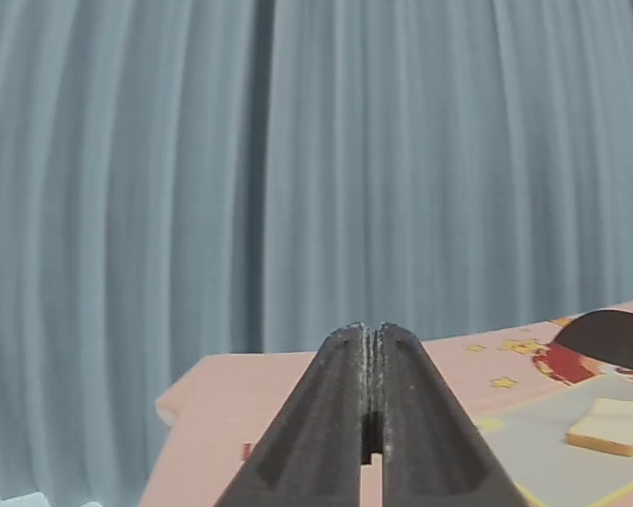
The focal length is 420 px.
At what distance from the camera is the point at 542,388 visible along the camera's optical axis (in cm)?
52.1

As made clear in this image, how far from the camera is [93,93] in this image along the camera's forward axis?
3.720 feet

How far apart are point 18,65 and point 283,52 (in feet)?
2.831

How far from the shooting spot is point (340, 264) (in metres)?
1.231

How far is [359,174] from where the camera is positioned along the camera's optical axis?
1.255 metres

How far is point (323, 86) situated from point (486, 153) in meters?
0.578

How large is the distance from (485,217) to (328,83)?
0.662m

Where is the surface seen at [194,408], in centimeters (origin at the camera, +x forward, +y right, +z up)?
(53.8, -15.2, -20.0)

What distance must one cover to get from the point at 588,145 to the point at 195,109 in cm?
137.6

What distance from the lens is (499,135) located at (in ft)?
4.198

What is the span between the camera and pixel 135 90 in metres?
1.138

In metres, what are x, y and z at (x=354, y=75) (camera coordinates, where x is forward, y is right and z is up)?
(1.214, 0.113, 0.543)

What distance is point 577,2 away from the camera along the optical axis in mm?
1268

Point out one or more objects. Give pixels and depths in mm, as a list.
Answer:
- board (552, 468): 350 mm

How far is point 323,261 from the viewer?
1243mm

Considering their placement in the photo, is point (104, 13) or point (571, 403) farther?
point (104, 13)

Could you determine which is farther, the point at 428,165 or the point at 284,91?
the point at 428,165
